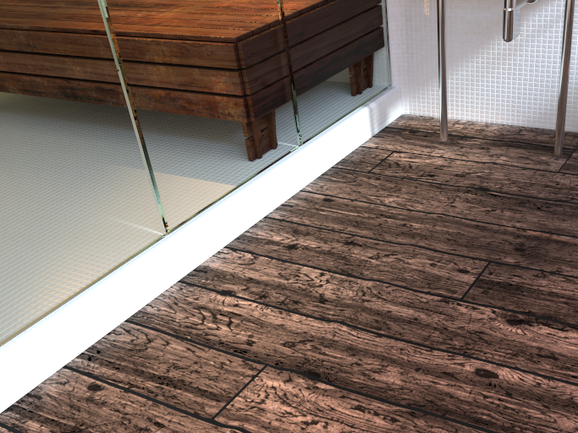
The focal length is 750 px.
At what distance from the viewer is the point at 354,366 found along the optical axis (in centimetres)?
169

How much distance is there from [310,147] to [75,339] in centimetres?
108

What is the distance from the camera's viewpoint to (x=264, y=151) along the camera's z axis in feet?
7.84

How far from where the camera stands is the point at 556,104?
2.74 meters

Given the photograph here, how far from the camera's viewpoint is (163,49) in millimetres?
1948

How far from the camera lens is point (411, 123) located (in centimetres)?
301

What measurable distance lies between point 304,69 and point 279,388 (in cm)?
121

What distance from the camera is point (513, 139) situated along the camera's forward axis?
2.75 meters

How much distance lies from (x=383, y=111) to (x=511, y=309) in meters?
1.35

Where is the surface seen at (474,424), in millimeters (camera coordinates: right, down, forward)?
(374, 421, 1477)

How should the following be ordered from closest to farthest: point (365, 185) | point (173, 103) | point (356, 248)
point (173, 103) → point (356, 248) → point (365, 185)

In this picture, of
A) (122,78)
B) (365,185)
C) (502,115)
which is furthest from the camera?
(502,115)

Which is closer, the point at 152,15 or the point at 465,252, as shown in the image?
the point at 152,15

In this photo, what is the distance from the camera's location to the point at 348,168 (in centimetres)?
268

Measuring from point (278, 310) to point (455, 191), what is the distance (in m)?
0.82

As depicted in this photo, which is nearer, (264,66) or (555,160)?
(264,66)

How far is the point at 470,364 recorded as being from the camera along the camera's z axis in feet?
5.39

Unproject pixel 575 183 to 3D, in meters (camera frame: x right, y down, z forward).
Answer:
(0.92, -0.11, 2.37)

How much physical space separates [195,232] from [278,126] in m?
0.50

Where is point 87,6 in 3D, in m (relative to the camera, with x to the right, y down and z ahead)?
(-0.45, -0.47, 1.73)

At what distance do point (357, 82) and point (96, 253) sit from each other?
132 centimetres

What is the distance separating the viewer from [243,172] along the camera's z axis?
7.61 feet

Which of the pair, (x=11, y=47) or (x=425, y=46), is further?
(x=425, y=46)
